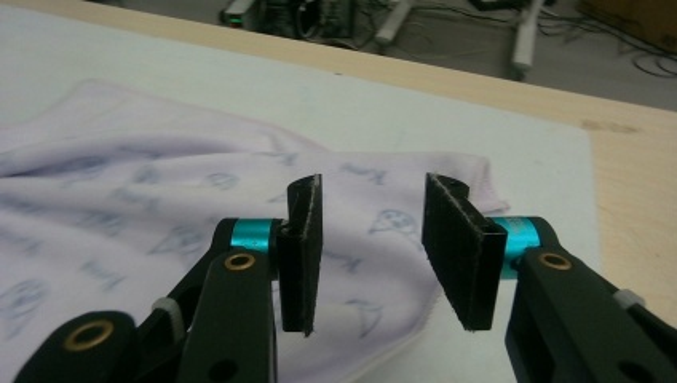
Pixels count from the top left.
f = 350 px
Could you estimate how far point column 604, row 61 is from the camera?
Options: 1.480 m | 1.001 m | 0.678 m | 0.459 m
1.480 m
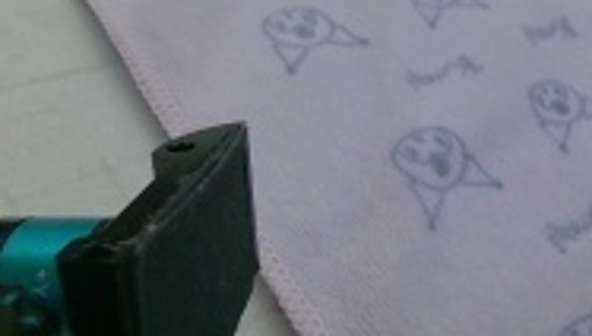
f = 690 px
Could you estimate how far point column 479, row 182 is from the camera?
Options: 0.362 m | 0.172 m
0.172 m
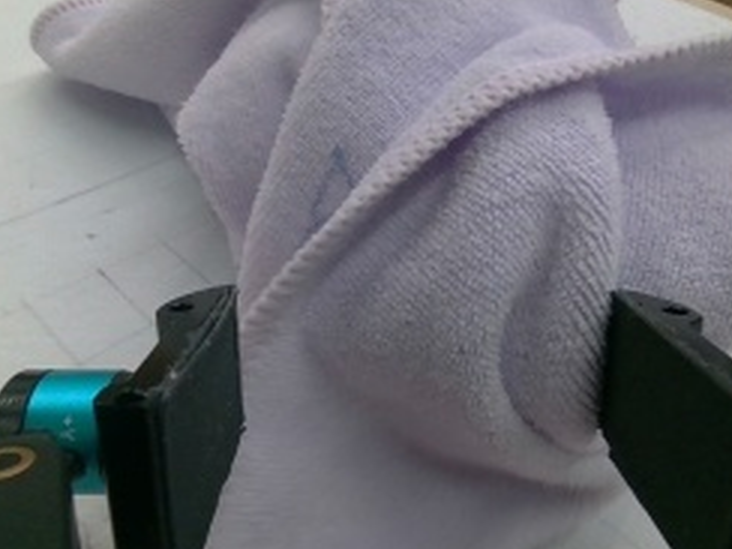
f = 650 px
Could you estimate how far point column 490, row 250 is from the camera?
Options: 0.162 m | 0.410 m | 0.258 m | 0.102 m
0.102 m
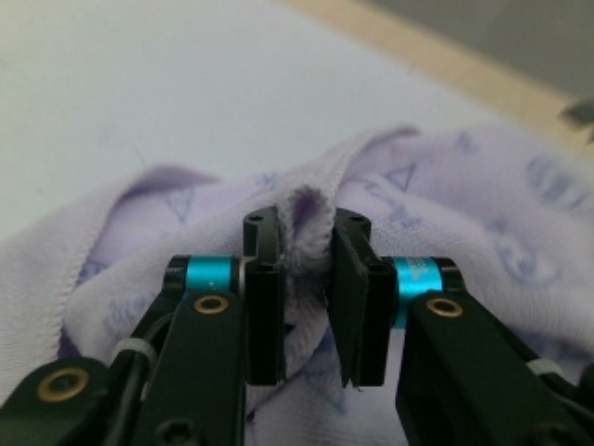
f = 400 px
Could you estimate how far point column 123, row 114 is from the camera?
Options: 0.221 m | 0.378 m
0.221 m
